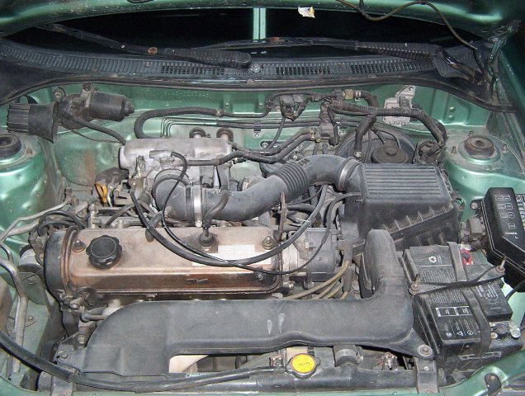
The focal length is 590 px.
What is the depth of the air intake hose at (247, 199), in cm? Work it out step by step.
Edge pixels: (157, 206), (358, 173)
Actual size ~ 40.7 cm
Apparent size = sqrt((358 - 157)**2 + (206 - 173)**2) = 204 px
Depth = focal length * actual size / apparent size = 590 * 40.7 / 204 = 117.7 cm
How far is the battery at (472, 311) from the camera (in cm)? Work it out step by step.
Edge pixels: (434, 244), (476, 368)
Actual size ~ 23.7 cm
Apparent size = sqrt((476 - 434)**2 + (368 - 244)**2) = 131 px
Depth = focal length * actual size / apparent size = 590 * 23.7 / 131 = 106.7 cm
